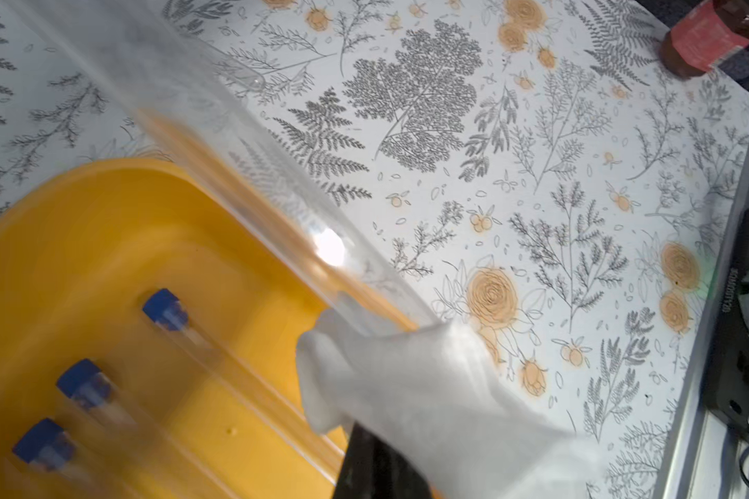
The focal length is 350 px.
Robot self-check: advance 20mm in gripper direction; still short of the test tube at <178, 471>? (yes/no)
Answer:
Yes.
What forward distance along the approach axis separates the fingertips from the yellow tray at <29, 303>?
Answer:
0.068m.
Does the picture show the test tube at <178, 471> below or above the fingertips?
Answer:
Below.
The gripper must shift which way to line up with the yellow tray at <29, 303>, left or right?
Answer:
Left.
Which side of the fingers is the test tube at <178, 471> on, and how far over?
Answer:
0.098m left.
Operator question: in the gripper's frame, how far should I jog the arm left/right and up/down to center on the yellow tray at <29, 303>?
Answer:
0.164m left / 0.020m down.
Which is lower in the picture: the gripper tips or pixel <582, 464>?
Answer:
Pixel <582, 464>.
